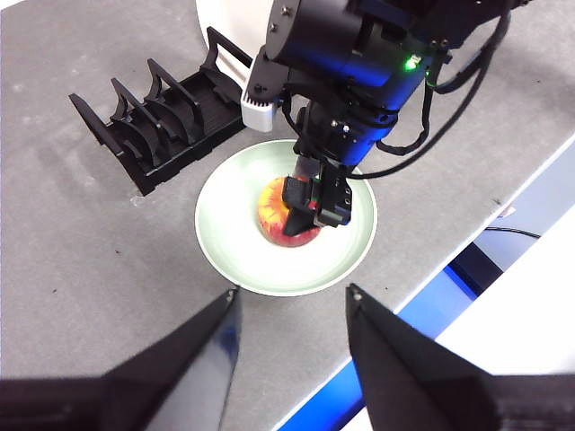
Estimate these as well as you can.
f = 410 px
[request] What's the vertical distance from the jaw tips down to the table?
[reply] About 29.5 cm.
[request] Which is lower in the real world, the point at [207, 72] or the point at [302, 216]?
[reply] The point at [207, 72].
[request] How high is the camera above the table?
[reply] About 41.7 cm.
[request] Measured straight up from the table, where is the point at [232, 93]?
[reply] About 1.9 cm.
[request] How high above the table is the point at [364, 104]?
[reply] About 19.8 cm.
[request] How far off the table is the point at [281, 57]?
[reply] About 23.9 cm.
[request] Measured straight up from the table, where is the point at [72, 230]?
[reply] About 0.0 cm.
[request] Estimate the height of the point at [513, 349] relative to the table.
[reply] About 0.0 cm.
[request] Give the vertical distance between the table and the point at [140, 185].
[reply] About 1.7 cm.
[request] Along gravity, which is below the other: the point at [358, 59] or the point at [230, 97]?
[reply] The point at [230, 97].
